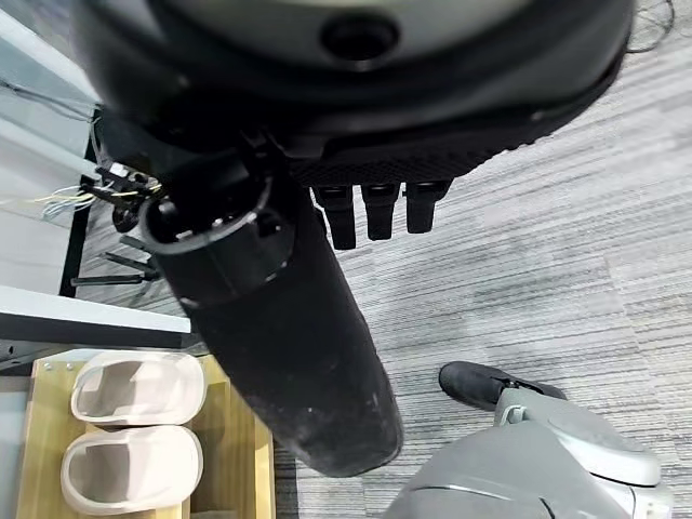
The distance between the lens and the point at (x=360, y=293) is 71.2 centimetres.
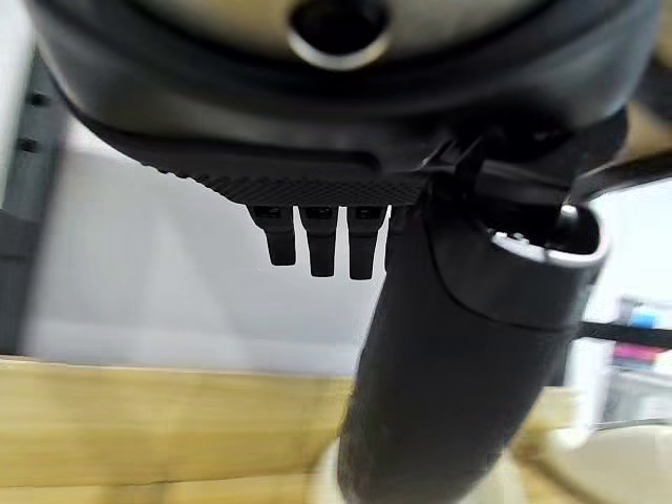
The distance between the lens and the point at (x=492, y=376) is 6.8 centimetres.
